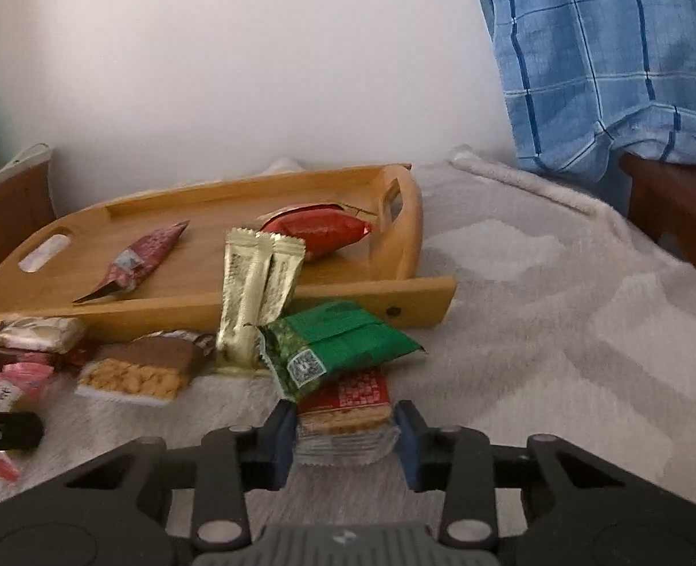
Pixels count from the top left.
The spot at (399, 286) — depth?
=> roughly 8.1in
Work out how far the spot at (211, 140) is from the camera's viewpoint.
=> roughly 25.8in
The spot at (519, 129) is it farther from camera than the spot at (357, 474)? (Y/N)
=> Y
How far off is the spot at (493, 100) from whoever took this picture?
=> roughly 22.9in
